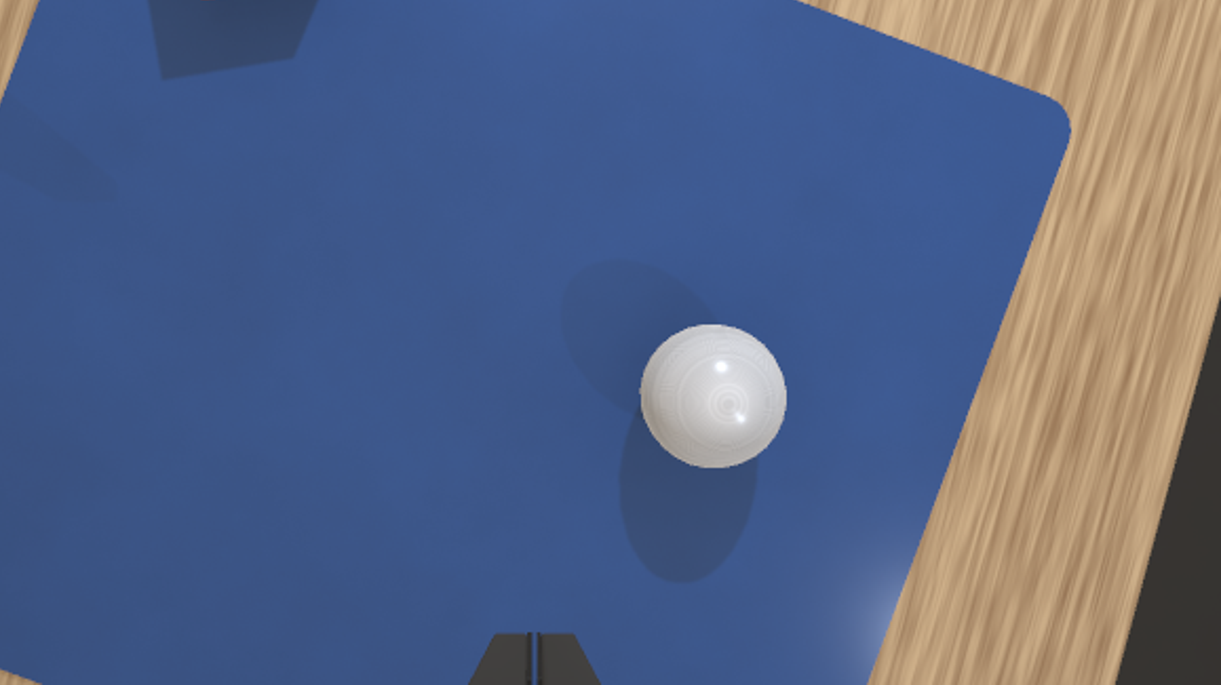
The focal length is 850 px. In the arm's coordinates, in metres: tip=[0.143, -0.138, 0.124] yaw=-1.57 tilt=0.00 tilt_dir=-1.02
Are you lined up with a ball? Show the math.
Ball: pixel (713, 395)
Spot straight below the gripper: (532, 490)
Error right in the image ≈ 0.050 m
Error up in the image ≈ 0.035 m
Image right, in the arm's axes = (cos(yaw), sin(yaw)) = (cos(-1.57), sin(-1.57)) = (0.001, -1.000)
Image up, in the arm's axes = (-sin(yaw), cos(yaw)) = (1.000, 0.001)
Move = error right × image right + error up × image up = 0.050 × (0.001, -1.000) + 0.035 × (1.000, 0.001) = (0.035, -0.050) m
Target = tip + move = (0.143, -0.138) + (0.035, -0.050) = (0.178, -0.188) m
Length of the move = √(0.035² + (-0.050)²) = 0.061 m
Lined up (within 0.02 m)? 0.061 ≥ 0.02, so no
